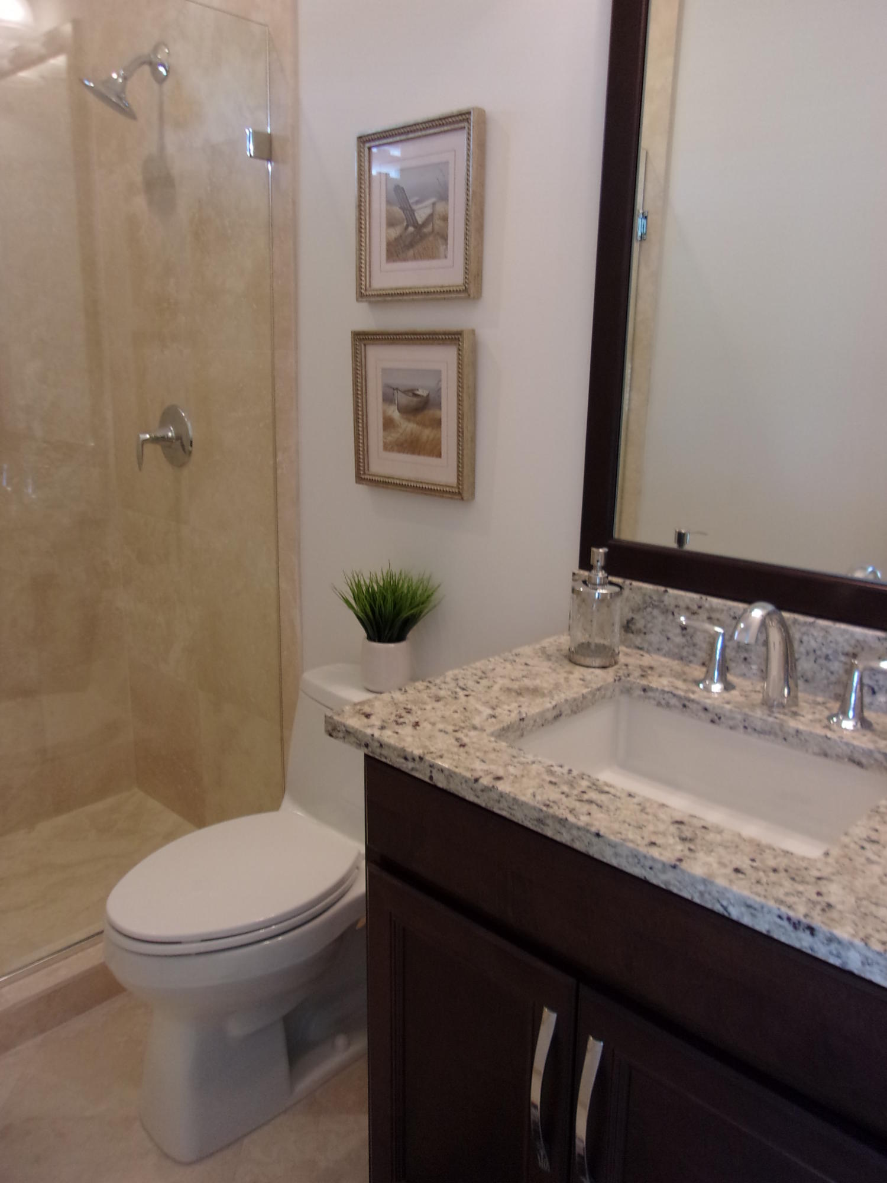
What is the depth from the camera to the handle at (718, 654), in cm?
138.6
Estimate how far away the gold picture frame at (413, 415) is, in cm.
183.0
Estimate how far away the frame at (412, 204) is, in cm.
173.9
